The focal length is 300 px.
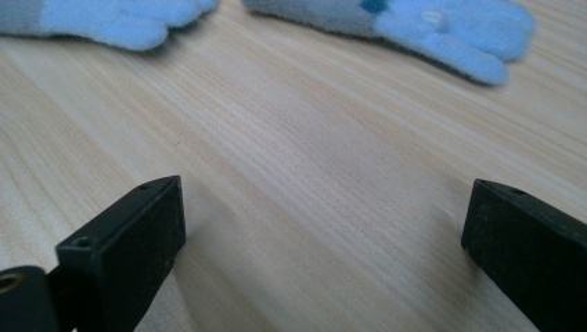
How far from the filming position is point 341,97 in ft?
0.417

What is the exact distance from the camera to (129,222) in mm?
62

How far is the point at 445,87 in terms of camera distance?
13.1 centimetres

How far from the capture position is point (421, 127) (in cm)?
12.1

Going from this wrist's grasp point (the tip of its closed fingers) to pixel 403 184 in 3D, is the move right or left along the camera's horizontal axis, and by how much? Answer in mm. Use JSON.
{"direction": "right", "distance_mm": 31}

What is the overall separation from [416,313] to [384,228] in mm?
26

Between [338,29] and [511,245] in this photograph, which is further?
[338,29]

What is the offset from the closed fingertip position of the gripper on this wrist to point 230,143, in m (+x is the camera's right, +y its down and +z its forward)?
(-0.033, -0.015, 0.004)

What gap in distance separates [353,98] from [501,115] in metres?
0.062

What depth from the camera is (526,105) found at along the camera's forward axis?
12.6cm

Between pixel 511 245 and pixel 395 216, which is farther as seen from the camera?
pixel 395 216

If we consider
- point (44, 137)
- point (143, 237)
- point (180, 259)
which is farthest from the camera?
point (44, 137)

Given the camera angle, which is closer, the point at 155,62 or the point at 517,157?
the point at 517,157

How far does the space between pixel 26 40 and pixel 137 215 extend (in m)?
0.143

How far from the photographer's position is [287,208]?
10.4 centimetres

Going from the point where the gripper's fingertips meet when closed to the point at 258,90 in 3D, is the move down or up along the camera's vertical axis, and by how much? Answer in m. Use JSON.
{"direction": "up", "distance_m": 0.039}

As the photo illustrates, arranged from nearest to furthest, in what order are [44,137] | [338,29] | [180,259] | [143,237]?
[143,237] → [180,259] → [44,137] → [338,29]

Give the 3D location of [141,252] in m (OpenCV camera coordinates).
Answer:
(-0.033, 0.019, 0.066)

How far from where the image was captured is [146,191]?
74 millimetres

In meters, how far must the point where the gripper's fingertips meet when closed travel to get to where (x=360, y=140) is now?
0.025

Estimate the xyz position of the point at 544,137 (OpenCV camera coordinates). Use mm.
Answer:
(100, -11, 119)

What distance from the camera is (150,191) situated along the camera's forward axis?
0.244 feet

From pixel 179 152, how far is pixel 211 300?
0.180 feet

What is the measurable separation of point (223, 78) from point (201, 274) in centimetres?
8.2

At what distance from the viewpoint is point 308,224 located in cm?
10.2

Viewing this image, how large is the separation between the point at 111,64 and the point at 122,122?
0.116ft

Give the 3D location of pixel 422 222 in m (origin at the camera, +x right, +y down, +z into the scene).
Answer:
(0.044, 0.019, 0.102)
